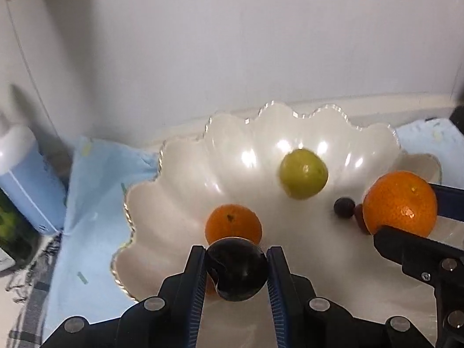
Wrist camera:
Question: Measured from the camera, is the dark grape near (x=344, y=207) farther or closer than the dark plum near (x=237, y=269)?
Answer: farther

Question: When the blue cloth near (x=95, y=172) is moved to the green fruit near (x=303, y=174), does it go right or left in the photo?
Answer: right

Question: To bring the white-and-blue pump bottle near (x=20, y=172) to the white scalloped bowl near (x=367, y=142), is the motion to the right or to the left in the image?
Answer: right

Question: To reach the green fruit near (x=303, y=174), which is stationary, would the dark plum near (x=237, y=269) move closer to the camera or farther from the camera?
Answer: farther

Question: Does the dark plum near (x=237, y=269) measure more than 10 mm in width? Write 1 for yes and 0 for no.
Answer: 1

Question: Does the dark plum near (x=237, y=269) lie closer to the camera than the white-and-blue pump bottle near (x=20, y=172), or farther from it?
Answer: closer

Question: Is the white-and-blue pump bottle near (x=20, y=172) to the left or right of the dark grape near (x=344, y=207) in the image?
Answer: left

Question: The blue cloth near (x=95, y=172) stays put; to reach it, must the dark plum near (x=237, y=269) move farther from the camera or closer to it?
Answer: farther

